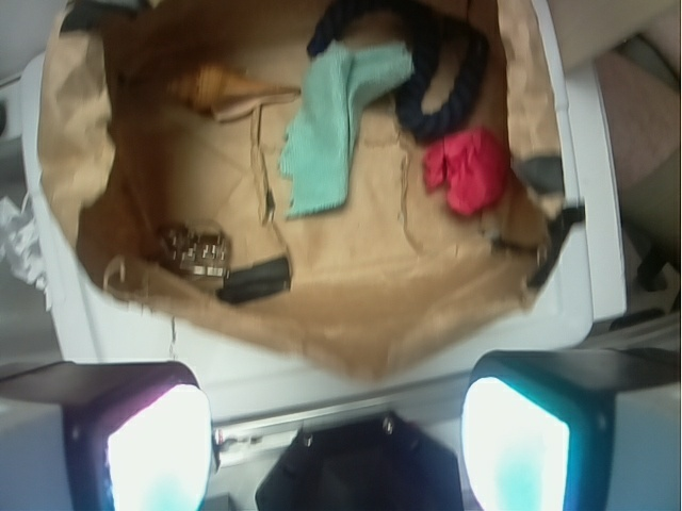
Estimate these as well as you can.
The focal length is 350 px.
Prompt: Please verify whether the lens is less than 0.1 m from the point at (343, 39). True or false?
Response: False.

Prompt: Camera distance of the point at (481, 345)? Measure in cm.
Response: About 26.9 cm.

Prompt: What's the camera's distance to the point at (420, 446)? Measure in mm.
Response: About 254 mm.

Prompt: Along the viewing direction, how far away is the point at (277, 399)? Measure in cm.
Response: About 26.3 cm.

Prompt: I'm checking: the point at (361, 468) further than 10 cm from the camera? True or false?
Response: True.

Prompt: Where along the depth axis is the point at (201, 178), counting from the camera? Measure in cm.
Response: About 24.9 cm.

